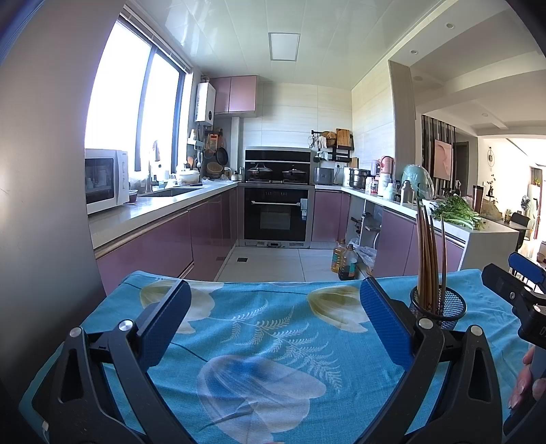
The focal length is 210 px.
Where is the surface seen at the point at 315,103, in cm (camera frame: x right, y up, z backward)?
(58.2, 168.1, -265.3)

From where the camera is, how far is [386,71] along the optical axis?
4.900 feet

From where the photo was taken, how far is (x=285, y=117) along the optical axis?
270.9cm

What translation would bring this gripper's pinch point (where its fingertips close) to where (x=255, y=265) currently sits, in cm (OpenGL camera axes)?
(-19.8, -41.9, -196.8)

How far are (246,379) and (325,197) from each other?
233.8 centimetres

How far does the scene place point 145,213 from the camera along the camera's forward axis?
67.0 cm

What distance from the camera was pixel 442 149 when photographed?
2679mm

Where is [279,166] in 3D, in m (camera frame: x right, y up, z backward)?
(0.051, 0.689, -2.619)

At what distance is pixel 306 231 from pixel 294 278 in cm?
79.7

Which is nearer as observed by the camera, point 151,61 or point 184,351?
point 184,351

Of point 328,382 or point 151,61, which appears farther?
point 151,61

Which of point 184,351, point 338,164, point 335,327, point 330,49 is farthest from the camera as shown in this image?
point 338,164

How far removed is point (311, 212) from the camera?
8.053 ft

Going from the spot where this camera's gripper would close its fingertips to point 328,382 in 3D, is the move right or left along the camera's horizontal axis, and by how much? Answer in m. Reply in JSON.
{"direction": "right", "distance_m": 0.065}

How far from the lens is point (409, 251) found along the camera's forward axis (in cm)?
100.6

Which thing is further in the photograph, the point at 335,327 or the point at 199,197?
the point at 199,197

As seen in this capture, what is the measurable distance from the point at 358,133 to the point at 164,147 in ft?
7.95

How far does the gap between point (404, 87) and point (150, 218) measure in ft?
7.57

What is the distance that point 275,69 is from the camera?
217.1 cm

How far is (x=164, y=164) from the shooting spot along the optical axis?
1.99 meters

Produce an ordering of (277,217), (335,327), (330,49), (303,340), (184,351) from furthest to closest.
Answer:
(277,217)
(330,49)
(335,327)
(303,340)
(184,351)

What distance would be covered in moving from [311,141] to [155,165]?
2.06 m

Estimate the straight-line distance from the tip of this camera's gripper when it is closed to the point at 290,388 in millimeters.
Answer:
172

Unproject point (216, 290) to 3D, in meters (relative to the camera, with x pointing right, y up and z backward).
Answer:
(-0.110, -0.129, -0.367)

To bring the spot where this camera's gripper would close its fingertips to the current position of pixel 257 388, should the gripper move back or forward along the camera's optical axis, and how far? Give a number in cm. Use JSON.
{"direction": "forward", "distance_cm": 5.5}

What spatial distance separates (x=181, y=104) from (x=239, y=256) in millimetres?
1889

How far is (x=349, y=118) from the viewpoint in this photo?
8.815ft
